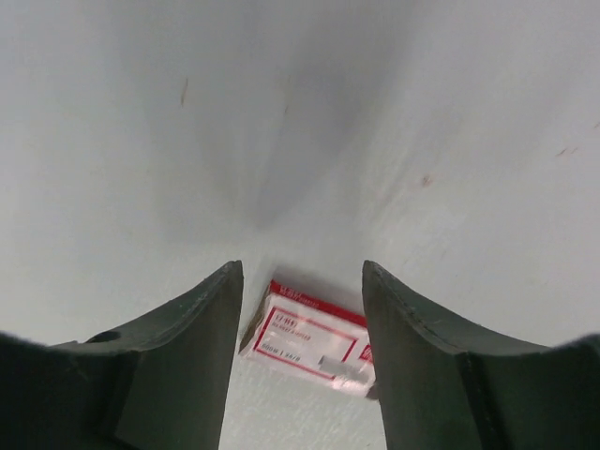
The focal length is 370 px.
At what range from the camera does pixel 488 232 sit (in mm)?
160

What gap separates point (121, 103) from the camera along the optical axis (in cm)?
14.1

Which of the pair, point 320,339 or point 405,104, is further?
point 320,339

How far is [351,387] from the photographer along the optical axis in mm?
174

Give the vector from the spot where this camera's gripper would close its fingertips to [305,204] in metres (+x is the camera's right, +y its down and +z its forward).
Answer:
(0.003, -0.023, 0.005)

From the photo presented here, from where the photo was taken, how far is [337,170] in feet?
0.492

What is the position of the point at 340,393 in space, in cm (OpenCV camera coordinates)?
(2.1, 9.2, 19.1)

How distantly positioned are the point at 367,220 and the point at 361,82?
5.6 cm

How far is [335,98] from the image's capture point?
0.462ft

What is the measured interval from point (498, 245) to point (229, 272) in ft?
0.392

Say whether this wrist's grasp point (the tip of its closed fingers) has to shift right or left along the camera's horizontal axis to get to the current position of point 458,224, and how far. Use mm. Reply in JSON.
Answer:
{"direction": "right", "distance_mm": 70}

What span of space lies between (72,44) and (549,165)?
19.4cm

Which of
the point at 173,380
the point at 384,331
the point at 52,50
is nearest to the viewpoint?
the point at 173,380

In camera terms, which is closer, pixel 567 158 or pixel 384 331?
pixel 384 331

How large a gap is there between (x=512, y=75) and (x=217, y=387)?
153mm

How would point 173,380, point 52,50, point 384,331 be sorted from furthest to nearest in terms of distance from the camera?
1. point 52,50
2. point 384,331
3. point 173,380

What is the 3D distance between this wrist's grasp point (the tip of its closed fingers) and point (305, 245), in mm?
13

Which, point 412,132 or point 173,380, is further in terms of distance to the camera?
point 412,132

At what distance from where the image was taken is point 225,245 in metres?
0.161

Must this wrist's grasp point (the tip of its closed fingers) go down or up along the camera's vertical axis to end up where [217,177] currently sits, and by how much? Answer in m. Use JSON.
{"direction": "up", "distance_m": 0.034}

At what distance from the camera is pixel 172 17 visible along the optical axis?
13.1cm

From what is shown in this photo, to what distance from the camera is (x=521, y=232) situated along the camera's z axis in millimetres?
160

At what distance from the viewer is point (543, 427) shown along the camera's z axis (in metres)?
0.041

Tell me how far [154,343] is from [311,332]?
0.345 ft

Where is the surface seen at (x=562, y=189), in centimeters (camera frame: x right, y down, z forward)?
(11.3, -1.3, 15.4)

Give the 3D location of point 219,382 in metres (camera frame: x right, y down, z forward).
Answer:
(-0.025, 0.050, 0.110)

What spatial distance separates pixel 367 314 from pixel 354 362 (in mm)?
46
